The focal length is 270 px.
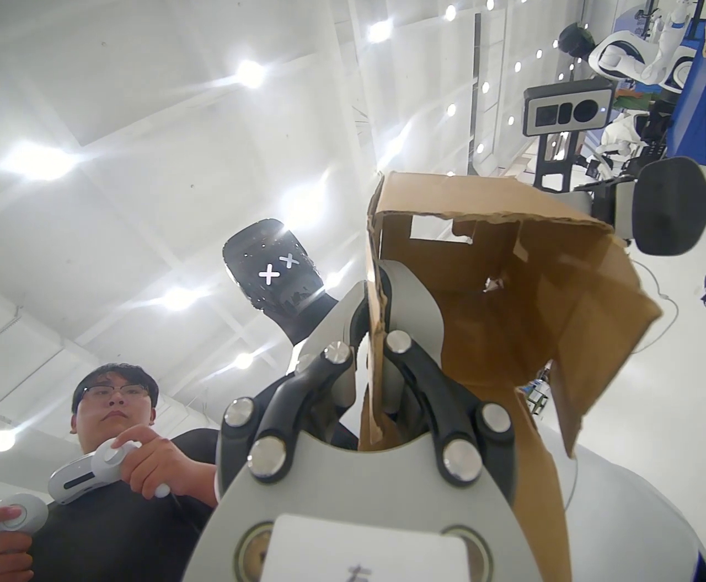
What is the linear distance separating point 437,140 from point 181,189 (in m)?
4.371

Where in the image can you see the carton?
(497, 310)

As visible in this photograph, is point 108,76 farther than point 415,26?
No

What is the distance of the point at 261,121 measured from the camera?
3192 millimetres

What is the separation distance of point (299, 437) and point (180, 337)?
4525mm

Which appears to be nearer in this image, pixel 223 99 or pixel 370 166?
pixel 223 99

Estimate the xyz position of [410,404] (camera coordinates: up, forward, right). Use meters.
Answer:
(-0.038, 0.078, 0.015)

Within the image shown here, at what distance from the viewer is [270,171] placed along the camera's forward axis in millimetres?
3487

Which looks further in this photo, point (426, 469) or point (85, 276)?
point (85, 276)

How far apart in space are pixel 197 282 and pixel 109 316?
1.120 m

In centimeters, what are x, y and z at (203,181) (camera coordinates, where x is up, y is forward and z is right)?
(116.5, 310.9, -190.7)

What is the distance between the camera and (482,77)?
4962 millimetres

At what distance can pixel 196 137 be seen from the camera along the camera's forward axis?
9.515 feet

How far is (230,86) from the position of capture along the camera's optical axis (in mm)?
2861

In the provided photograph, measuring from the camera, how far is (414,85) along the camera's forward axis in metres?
4.205

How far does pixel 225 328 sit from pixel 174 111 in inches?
114.24

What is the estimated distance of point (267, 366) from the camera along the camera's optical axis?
458.6cm

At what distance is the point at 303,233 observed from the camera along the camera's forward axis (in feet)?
13.473
